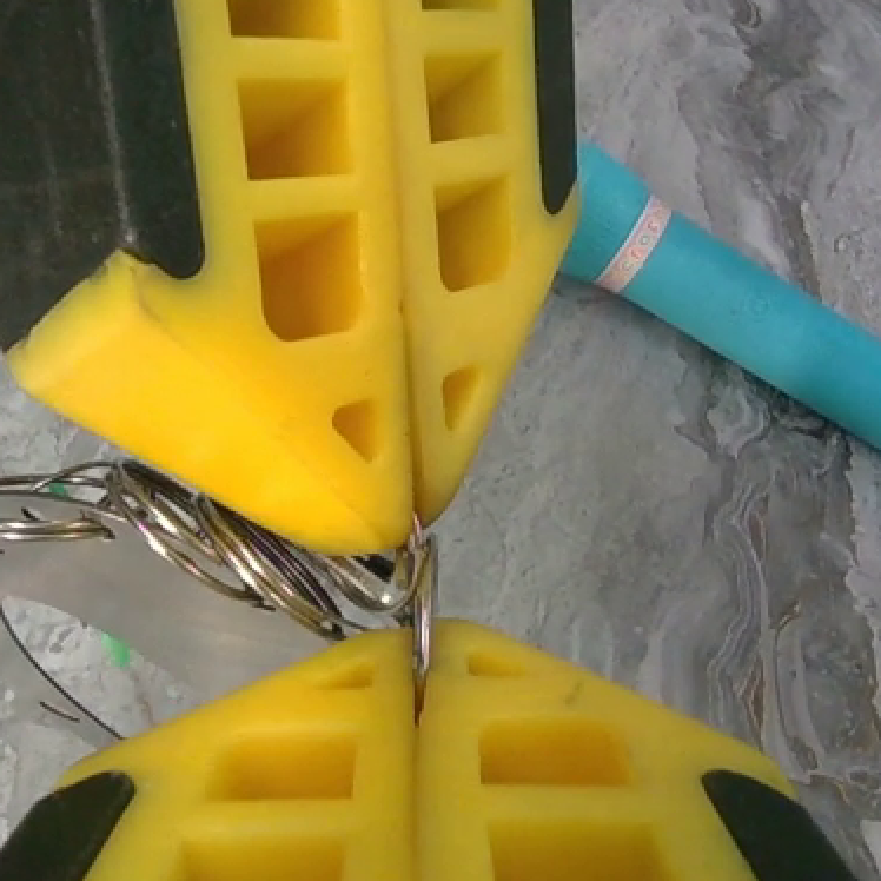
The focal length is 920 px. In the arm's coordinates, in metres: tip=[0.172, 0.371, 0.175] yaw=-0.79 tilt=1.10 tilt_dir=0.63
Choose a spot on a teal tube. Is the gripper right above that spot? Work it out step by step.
Teal tube: at (804, 335)
Where the gripper would land: (239, 858)
Gap right in the image: about 0.170 m
Gap up in the image: about 0.151 m
Image right, in the arm's axes = (cos(yaw), sin(yaw)) = (cos(-0.79), sin(-0.79)) = (0.704, -0.710)
Image up, in the arm's axes = (-sin(yaw), cos(yaw)) = (0.710, 0.704)
Move = gap right * image right + gap up * image up = 0.170 * (0.704, -0.710) + 0.151 * (0.710, 0.704) = (0.227, -0.014) m
Target = tip + move = (0.172, 0.371) + (0.227, -0.014) = (0.399, 0.357) m
Length of the move = sqrt(0.227^2 + (-0.014)^2) = 0.227 m
Lined up (within 0.02 m)? 0.227 >= 0.02, so no
